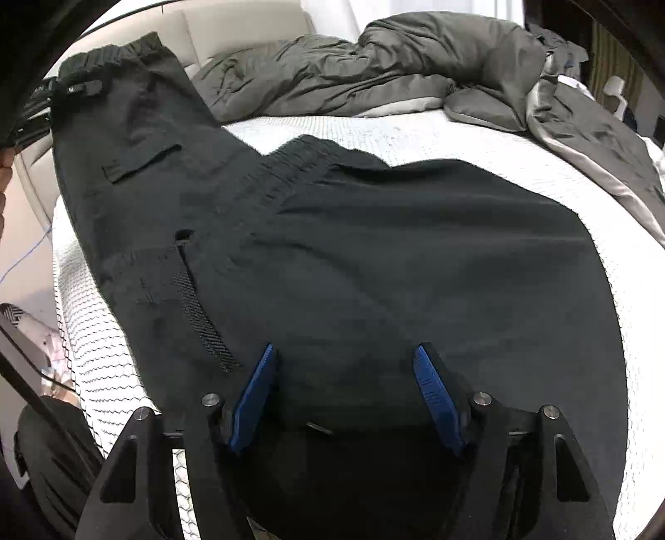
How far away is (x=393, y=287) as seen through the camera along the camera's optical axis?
0.464ft

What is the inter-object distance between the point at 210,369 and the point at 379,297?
3.84 inches

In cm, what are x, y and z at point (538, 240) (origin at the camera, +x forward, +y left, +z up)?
(15.3, -15.3, 3.5)

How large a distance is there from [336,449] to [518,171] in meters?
0.41

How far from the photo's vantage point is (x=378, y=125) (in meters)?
0.42

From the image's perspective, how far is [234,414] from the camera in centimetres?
6.2

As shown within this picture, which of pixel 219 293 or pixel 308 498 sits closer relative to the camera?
pixel 308 498

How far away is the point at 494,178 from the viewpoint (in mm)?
189

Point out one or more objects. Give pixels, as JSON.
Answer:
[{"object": "elastic gathered waistband", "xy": [296, 165]}, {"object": "white honeycomb-mesh mattress", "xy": [416, 137]}]

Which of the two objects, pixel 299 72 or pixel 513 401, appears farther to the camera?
pixel 299 72

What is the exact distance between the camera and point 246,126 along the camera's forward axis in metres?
0.52

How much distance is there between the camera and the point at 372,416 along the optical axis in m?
0.10

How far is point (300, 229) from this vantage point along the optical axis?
0.17 meters

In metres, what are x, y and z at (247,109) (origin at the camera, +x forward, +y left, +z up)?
(0.549, 0.267, 0.489)

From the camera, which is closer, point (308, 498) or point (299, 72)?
point (308, 498)

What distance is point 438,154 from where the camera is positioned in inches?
12.50

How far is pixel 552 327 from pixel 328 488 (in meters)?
0.16

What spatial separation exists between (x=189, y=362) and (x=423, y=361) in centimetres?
11.5
